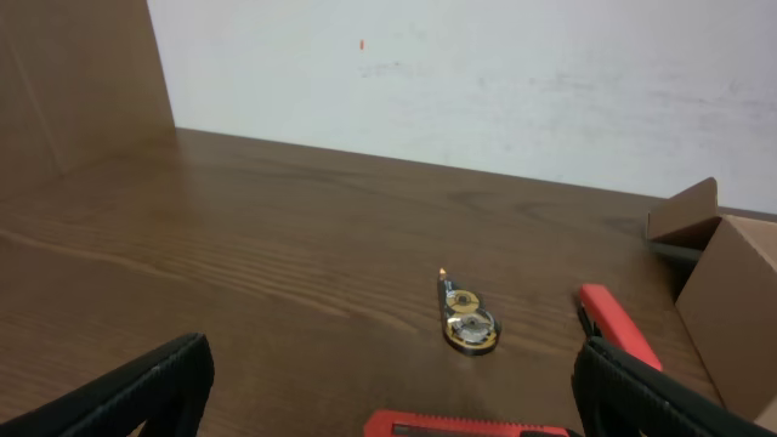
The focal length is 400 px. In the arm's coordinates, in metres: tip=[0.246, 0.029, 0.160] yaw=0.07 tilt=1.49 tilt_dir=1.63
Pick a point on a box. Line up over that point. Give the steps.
Box: pixel (726, 301)
Where the gripper would land: below the image
Gap right in the image ≈ 0.267 m
Gap up in the image ≈ 0.162 m
Image right, in the arm's axes = (cos(yaw), sin(yaw)) = (cos(0.07), sin(0.07)) = (0.998, 0.070)
Image up, in the arm's axes = (-sin(yaw), cos(yaw)) = (-0.070, 0.998)
Move = gap right · image right + gap up · image up = 0.267 · (0.998, 0.070) + 0.162 · (-0.070, 0.998) = (0.255, 0.180) m
Target = tip + move = (0.246, 0.029) + (0.255, 0.180) = (0.501, 0.209) m
Distance to move = √(0.255² + 0.180²) = 0.312 m
Lined up already (within 0.02 m)? 0.312 ≥ 0.02, so no
